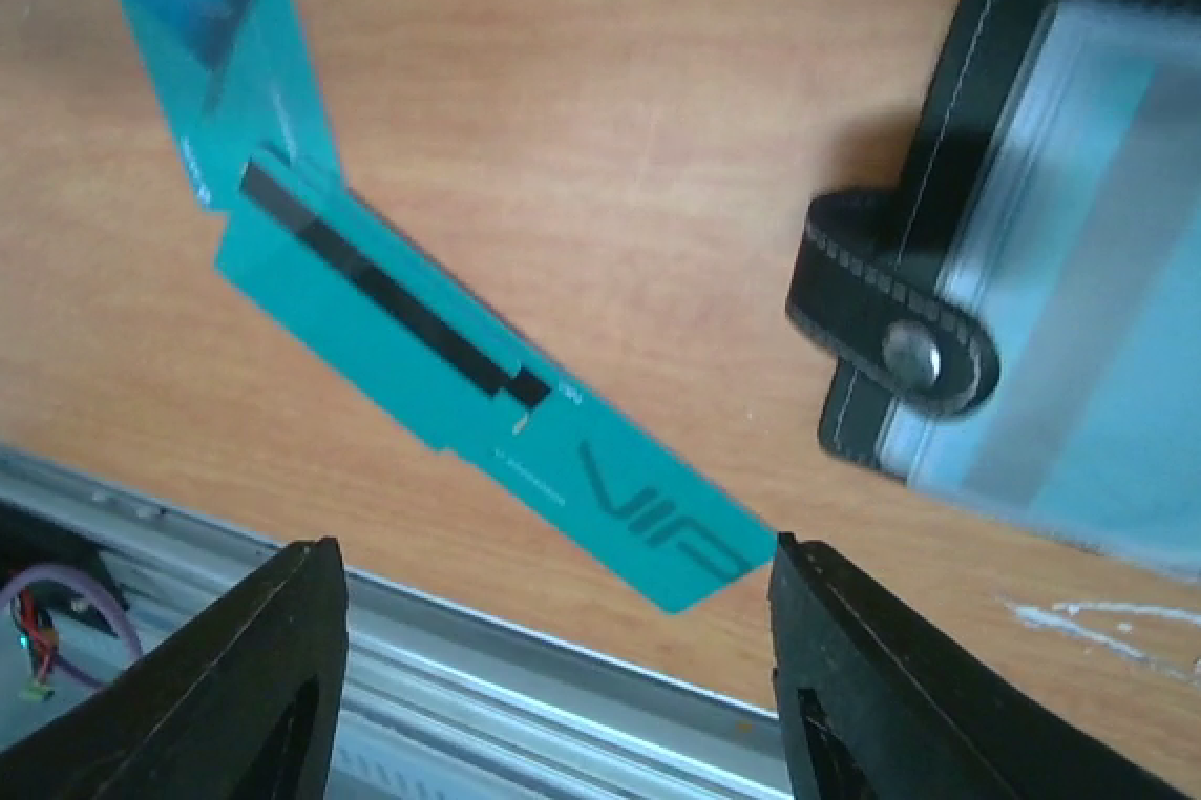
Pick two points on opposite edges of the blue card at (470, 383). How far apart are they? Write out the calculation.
Real span ≈ 16.3 cm
Edges: (244, 202), (722, 586)
Span in pixels = √((722 - 244)² + (586 - 202)²) = 613 px
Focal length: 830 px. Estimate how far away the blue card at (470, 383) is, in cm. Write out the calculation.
Distance from the camera = focal length × real span / span in pixels = 830 × 16.3 / 613 = 22.1 cm
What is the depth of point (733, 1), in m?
0.138
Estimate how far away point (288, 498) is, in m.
0.297
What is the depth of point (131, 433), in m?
0.321
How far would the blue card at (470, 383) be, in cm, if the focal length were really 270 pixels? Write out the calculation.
Distance from the camera = focal length × real span / span in pixels = 270 × 16.3 / 613 = 7.2 cm
